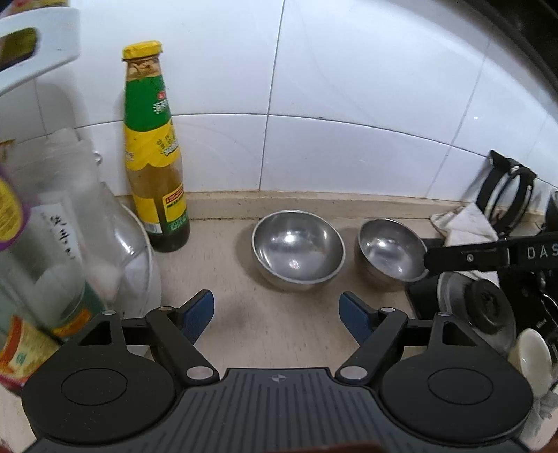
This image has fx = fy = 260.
does the beige countertop at (272, 331) exceed 20 cm in distance from the camera Yep
Tell me which of the surface at (116, 284) and the surface at (120, 413) sits nearer to the lens. The surface at (120, 413), I think.
Measure the green-labelled sauce bottle at (153, 153) to the beige countertop at (272, 331), straight line. Roughly is fine. Roughly 24 cm in a straight line.
Does the green-labelled sauce bottle at (153, 153) lie farther from the camera than the surface at (191, 212)? Nope
Is the surface at (213, 153) out past 84 cm from the camera? Nope
Say how far the surface at (191, 212) is from the surface at (120, 413). Roughly is fine. Around 37 cm, point to point.
Along the viewing direction, how far away is the surface at (362, 185)? Roughly is fine. 42 cm or so.
Is the surface at (458, 135) nearer than 30 cm to the camera or not? Nope
